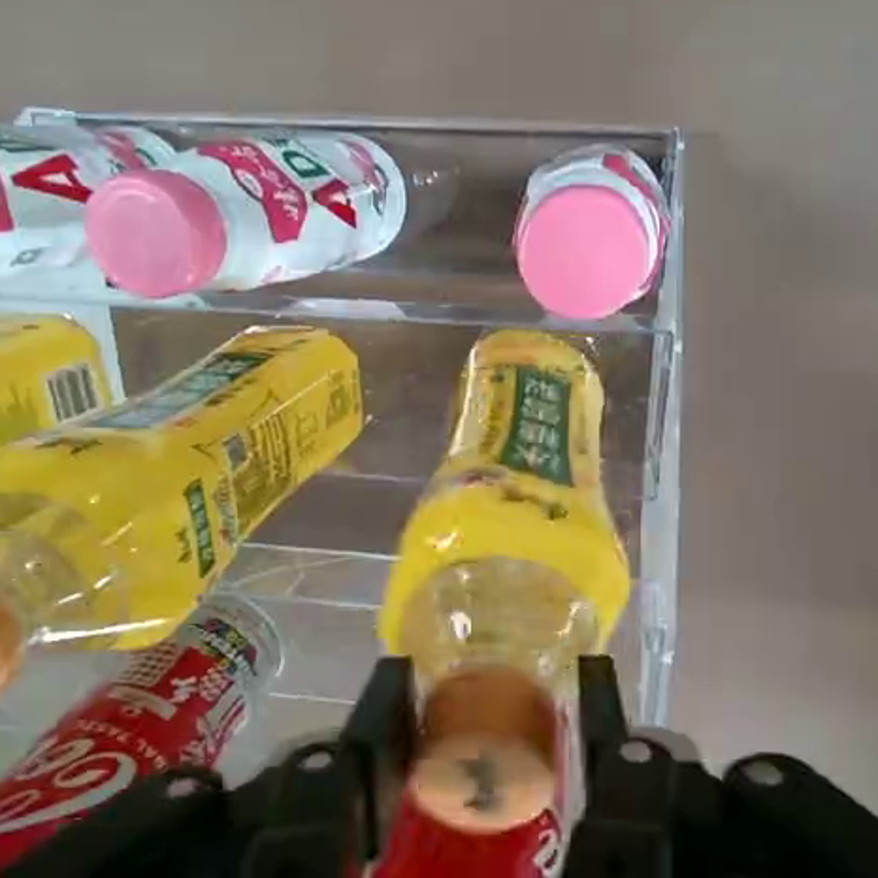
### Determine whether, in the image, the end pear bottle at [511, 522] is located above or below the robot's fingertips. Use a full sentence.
The end pear bottle at [511, 522] appears above the robot's fingertips in the image.

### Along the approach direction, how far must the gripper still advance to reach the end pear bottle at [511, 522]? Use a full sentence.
Moving straight along its axis, the tool tip reaches the level of the end pear bottle at [511, 522] after 24mm.

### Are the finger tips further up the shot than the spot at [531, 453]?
No.

